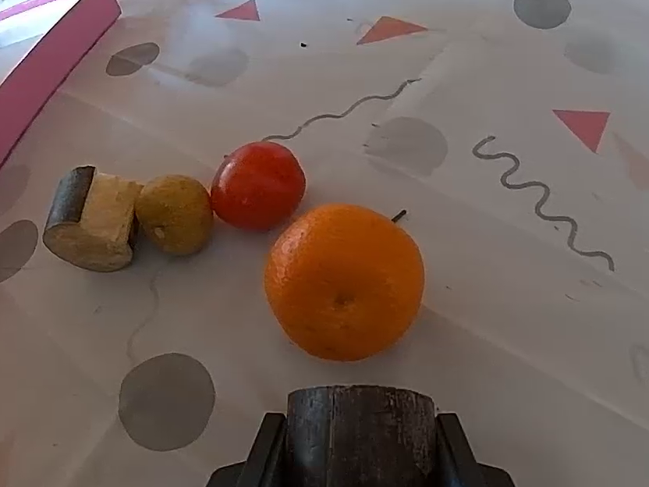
how wide the orange at pixel column 345, row 277 is?
around 39 mm
Which is closest to the camera between the small red tomato-like fruit at pixel column 259, row 182 and the orange at pixel column 345, row 277?
the orange
Next, the distance between the small red tomato-like fruit at pixel column 259, row 182 and the orange at pixel column 345, row 277.
around 51 mm
